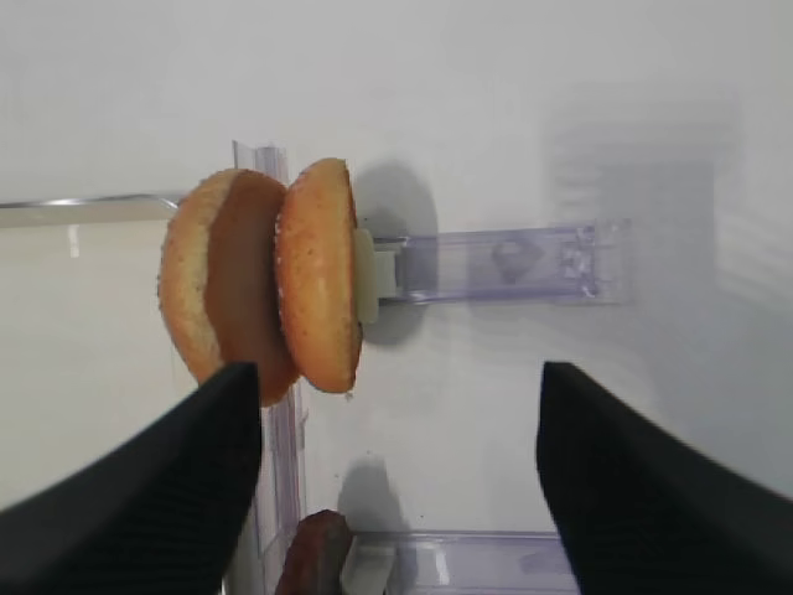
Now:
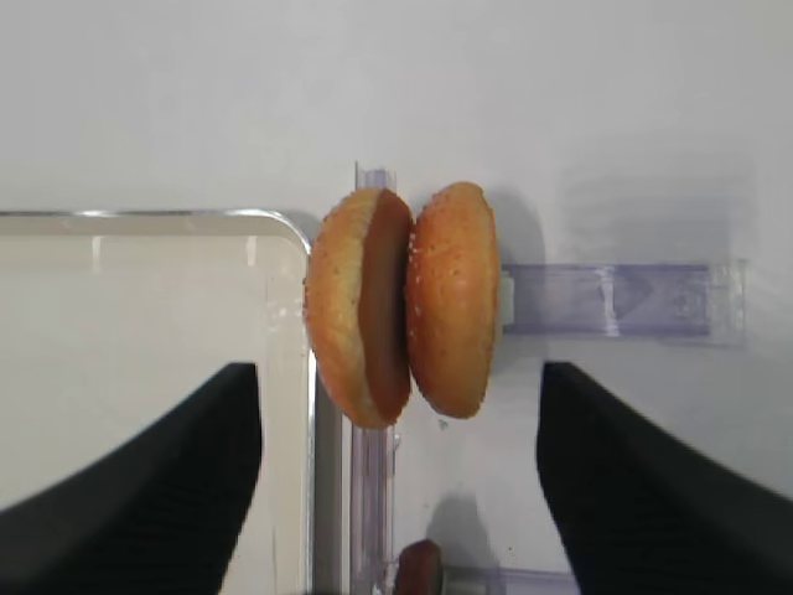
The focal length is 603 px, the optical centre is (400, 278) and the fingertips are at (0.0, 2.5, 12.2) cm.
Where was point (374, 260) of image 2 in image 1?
[227, 244]
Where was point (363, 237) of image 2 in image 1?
[210, 222]
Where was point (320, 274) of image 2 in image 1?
[167, 262]
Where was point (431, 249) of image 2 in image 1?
[288, 230]
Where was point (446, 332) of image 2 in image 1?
[305, 312]
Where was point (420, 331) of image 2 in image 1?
[285, 312]
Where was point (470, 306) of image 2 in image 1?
[326, 285]
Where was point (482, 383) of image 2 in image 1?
[349, 359]
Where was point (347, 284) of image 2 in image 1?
[191, 271]
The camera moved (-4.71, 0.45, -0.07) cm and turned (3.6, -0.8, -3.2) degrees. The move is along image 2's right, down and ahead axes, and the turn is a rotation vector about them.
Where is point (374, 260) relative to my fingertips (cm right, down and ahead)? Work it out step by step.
Same point in image 1: (227, 244)
Lens distortion: small
With the camera's turn undone = (227, 244) rotated by (-3.6, 0.8, 3.2) degrees = (238, 273)
Shift in x = 238 − 374 = -136 px
Pixels from centre = 238 − 400 = -162 px
Depth = (focal length × move right − pixels from centre × move ahead) ÷ shift = (603 × (-4.71) − (-162) × (-0.07)) ÷ (-136) = (-2840.13 − 11.34) ÷ (-136) = -2851.47 ÷ (-136) = 21.0 cm
Right of the camera = (x − centre x) × depth ÷ focal length = (374 − 400) × 21.0 ÷ 603 = -0.9 cm
Down from the camera = (y − centre y) × depth ÷ focal length = (260 − 278) × 21.0 ÷ 603 = -0.6 cm
From the fingertips = (right, down, depth) − fingertips = (-0.9, -0.6, 21.0) − (0.0, 2.5, 12.2) = (-0.9, -3.1, 8.8) cm
Between the fingers? no
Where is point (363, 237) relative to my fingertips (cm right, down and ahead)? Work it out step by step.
Same point in image 1: (210, 222)
Lens distortion: small
With the camera's turn undone = (210, 222) rotated by (-3.6, 0.8, 3.2) degrees = (222, 250)
Shift in x = 222 − 363 = -141 px
Pixels from centre = 222 − 400 = -178 px
Depth = (focal length × move right − pixels from centre × move ahead) ÷ shift = (603 × (-4.71) − (-178) × (-0.07)) ÷ (-141) = (-2840.13 − 12.46) ÷ (-141) = -2852.59 ÷ (-141) = 20.2 cm
Right of the camera = (x − centre x) × depth ÷ focal length = (363 − 400) × 20.2 ÷ 603 = -1.2 cm
Down from the camera = (y − centre y) × depth ÷ focal length = (237 − 278) × 20.2 ÷ 603 = -1.4 cm
From the fingertips = (right, down, depth) − fingertips = (-1.2, -1.4, 20.2) − (0.0, 2.5, 12.2) = (-1.2, -3.9, 8.0) cm
Between the fingers? no
